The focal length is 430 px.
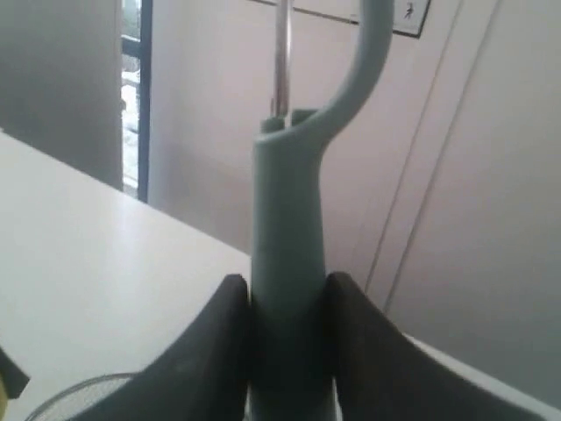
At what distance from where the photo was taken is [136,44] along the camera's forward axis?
4.666 ft

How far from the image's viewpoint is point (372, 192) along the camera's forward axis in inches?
44.63

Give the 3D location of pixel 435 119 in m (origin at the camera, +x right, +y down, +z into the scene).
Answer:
(0.359, -0.171, 1.002)

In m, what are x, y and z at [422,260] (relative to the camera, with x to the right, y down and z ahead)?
(0.368, 0.171, 1.120)

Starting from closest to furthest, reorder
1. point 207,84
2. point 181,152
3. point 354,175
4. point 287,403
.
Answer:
point 287,403, point 354,175, point 207,84, point 181,152

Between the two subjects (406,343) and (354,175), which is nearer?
(406,343)

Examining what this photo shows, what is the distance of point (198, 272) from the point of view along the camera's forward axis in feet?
2.417

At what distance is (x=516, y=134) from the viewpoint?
0.926 meters

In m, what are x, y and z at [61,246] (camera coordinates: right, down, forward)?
(-0.370, 0.090, 0.742)

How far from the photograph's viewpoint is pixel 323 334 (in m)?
0.107

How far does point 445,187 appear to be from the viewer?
40.68 inches

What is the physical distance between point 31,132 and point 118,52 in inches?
18.41

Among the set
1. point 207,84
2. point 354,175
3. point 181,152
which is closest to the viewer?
point 354,175

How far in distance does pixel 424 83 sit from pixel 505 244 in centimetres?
41.1

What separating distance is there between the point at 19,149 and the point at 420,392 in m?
1.181

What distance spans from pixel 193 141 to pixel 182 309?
841 mm

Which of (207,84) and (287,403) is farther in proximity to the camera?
(207,84)

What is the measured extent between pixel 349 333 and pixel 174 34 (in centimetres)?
138.1

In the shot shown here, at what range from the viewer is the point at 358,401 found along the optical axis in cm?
7.9

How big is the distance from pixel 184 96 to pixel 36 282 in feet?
2.780

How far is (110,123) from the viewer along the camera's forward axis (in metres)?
1.491

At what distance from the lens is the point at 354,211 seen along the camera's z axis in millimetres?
1178

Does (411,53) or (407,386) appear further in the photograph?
(411,53)
